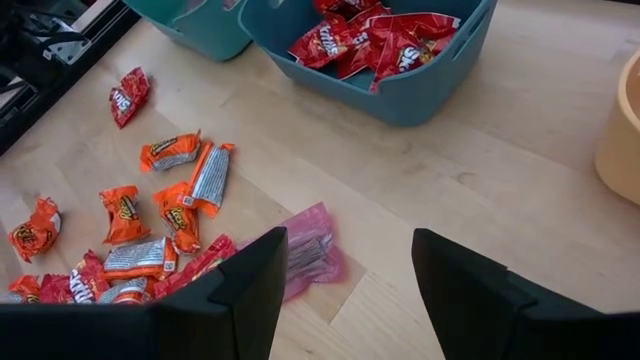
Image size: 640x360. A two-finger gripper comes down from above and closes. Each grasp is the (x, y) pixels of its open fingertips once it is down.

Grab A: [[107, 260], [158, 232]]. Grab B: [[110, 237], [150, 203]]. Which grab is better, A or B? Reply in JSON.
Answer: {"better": "B", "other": "blocked"}

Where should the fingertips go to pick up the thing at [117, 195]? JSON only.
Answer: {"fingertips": [[104, 226], [149, 193]]}

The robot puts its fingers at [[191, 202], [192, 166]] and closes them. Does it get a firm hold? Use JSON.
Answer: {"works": false, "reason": "misses"}

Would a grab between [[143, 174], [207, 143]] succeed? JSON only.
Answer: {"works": true}

